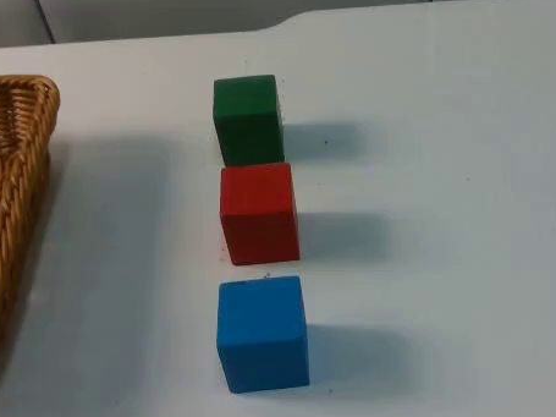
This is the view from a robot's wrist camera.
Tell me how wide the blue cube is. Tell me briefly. The real width of the blue cube is roughly 5.0 cm.
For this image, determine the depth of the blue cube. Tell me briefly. The blue cube appears at a camera distance of 41.4 cm.
